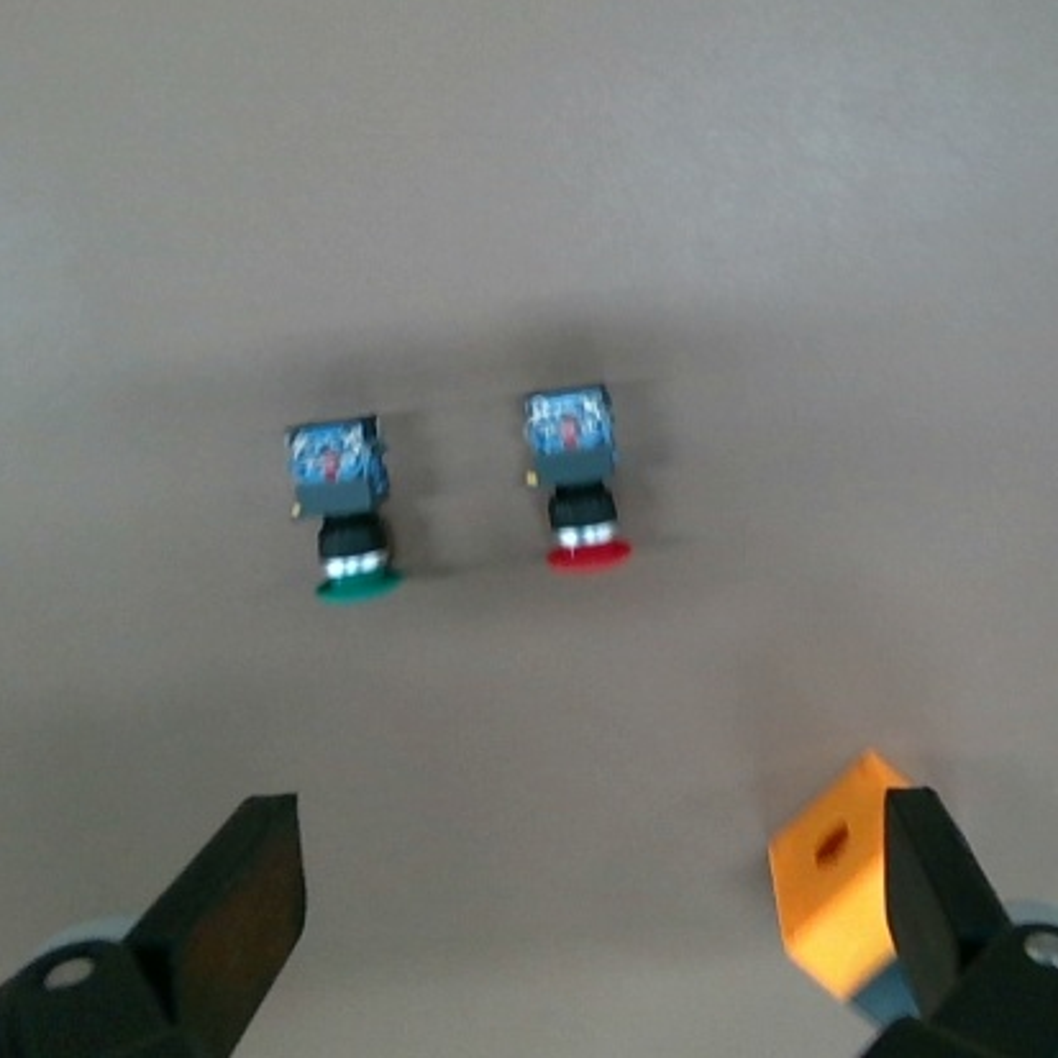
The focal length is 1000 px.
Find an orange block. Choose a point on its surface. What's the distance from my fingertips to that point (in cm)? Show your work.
Where the fingertips would meet: pixel (594, 808), depth ≈ 16.4 cm
Orange block: pixel (826, 854), depth ≈ 43.8 cm
Forward = object depth − fingertip depth = 43.8 − 16.4 = 27.4 cm
Right of the fingertips ≈ 8.5 cm
Down from the fingertips ≈ 12.1 cm
Straight-line distance = √(forward² + right² + down²) = √(27.4² + 8.5² + 12.1²) = 31.1 cm
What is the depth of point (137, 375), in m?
0.443
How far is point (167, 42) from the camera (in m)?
0.416
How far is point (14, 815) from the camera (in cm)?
48.5
